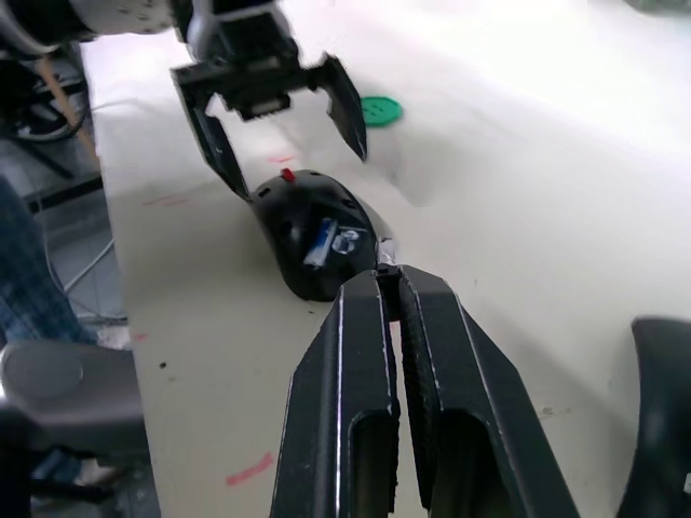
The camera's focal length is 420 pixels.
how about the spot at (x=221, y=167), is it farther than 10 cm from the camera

Yes.

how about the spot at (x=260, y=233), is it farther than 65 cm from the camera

No.

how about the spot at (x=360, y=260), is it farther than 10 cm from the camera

Yes.

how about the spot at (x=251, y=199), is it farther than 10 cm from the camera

Yes.

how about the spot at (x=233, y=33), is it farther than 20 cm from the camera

Yes.

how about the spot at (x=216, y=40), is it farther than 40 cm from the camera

No.

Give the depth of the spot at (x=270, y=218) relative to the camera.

~24.9 cm.

